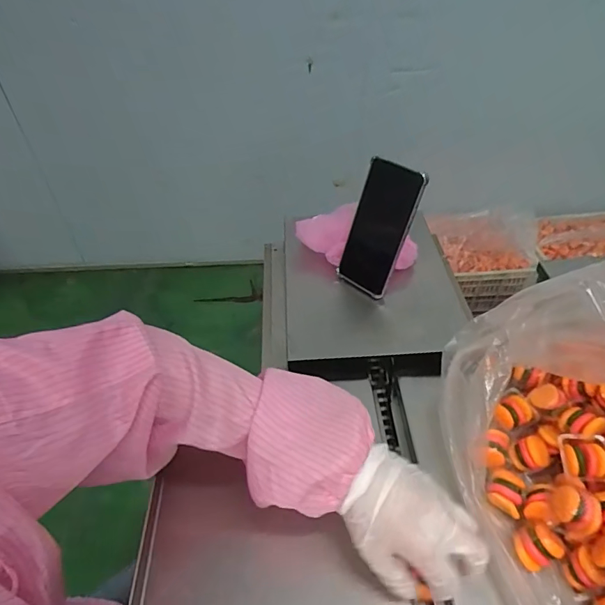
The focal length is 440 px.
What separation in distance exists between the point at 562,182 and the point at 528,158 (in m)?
0.203

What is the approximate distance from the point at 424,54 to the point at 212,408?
107.4cm

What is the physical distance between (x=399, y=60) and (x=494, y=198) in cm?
79.0

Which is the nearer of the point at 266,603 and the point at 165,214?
the point at 266,603

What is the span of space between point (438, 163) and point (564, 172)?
1.583 ft

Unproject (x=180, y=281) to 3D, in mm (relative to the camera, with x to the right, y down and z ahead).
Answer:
(-513, -87, 1858)

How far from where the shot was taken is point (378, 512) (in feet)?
1.068

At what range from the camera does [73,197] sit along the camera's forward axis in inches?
58.46

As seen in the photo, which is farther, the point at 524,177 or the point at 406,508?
the point at 524,177

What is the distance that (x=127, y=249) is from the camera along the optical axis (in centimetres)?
175.9

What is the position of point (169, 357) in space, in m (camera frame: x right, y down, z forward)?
(-0.107, 0.045, 0.354)

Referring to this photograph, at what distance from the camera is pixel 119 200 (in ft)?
4.902

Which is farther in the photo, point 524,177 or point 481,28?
point 524,177

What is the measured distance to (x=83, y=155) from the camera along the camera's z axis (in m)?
1.360

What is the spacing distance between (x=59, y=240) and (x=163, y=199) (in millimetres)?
484

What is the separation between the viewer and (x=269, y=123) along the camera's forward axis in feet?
4.354

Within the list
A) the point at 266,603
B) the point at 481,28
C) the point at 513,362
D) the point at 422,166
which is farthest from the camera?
the point at 422,166

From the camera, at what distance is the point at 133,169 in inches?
54.79

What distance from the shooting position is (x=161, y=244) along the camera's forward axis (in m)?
1.739

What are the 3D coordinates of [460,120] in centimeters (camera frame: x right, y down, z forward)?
(48.2, -55.6, 134.4)

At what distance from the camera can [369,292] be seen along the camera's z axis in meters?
0.585

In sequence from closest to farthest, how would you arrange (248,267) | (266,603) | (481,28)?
1. (266,603)
2. (481,28)
3. (248,267)

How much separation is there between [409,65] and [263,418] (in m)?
1.091
